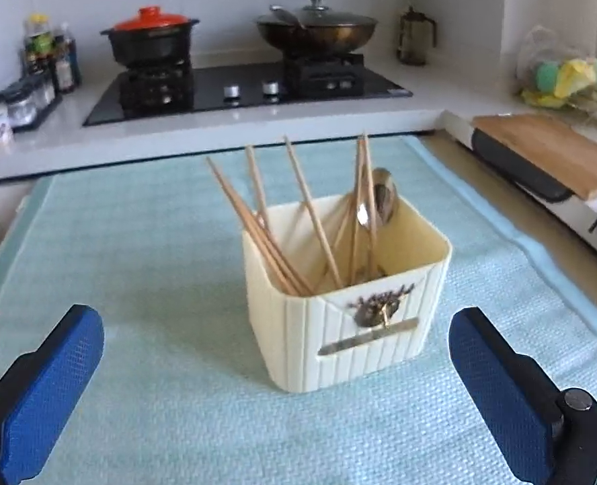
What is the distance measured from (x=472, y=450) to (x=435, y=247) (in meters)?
0.188

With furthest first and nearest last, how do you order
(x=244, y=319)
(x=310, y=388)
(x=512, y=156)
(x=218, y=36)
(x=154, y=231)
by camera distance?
(x=218, y=36), (x=512, y=156), (x=154, y=231), (x=244, y=319), (x=310, y=388)

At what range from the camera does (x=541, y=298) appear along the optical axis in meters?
0.455

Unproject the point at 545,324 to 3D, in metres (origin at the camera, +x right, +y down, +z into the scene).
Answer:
(0.289, 0.104, 0.420)

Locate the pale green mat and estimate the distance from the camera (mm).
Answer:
(170, 473), 294 mm

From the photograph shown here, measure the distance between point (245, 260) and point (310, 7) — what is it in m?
0.844

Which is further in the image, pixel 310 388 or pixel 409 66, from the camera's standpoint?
pixel 409 66

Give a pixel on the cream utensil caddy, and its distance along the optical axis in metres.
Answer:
(348, 305), 0.308 metres

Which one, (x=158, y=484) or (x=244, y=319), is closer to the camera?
(x=158, y=484)

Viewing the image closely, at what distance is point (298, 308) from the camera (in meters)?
0.297

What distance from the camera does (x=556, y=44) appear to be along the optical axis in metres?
0.828

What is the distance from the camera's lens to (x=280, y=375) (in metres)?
0.356

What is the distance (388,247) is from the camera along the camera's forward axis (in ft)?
1.393

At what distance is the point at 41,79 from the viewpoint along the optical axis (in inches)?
32.85

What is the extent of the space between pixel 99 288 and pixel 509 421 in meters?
0.488

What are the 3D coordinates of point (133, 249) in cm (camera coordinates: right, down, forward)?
(-22.4, 1.4, 53.7)

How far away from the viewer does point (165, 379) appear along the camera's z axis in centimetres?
37.3

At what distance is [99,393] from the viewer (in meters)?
0.350

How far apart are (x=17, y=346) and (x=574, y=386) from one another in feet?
1.976
